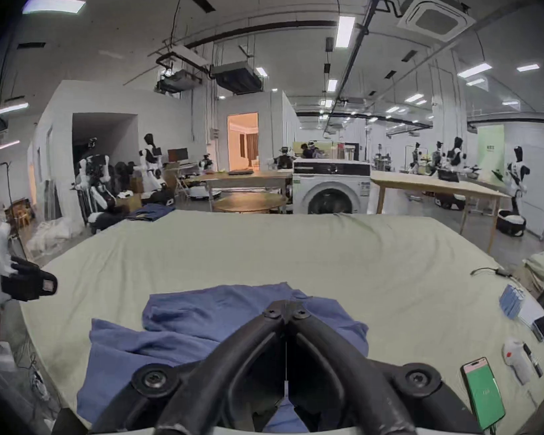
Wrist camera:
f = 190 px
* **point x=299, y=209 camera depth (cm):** 144.6
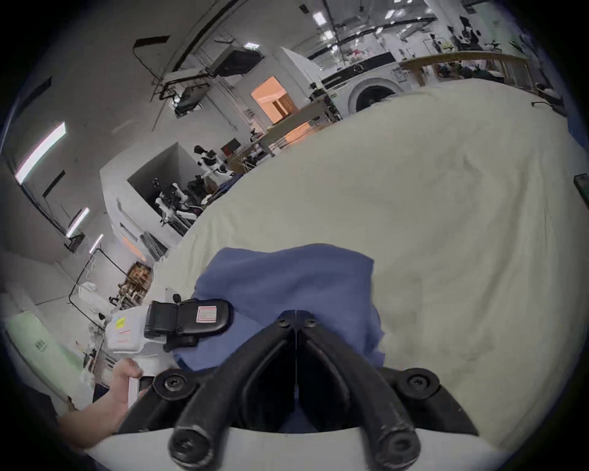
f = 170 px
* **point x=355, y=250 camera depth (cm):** 17.7
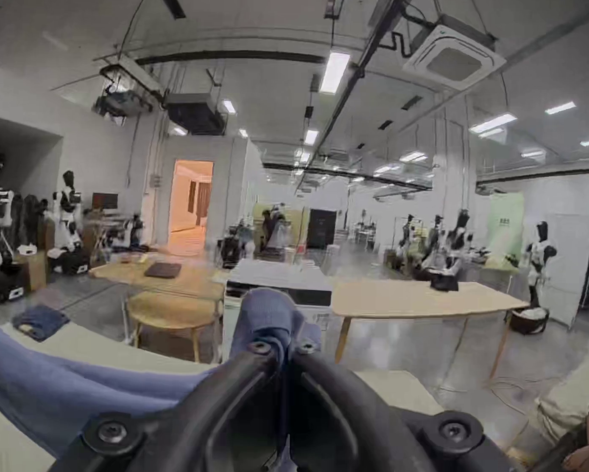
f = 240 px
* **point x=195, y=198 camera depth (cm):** 629.7
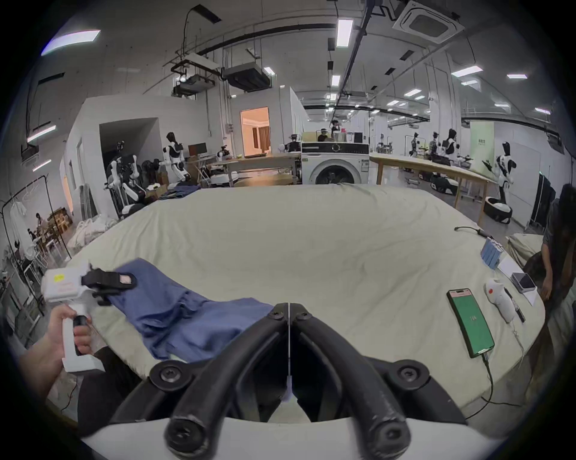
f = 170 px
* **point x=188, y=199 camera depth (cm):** 97.3
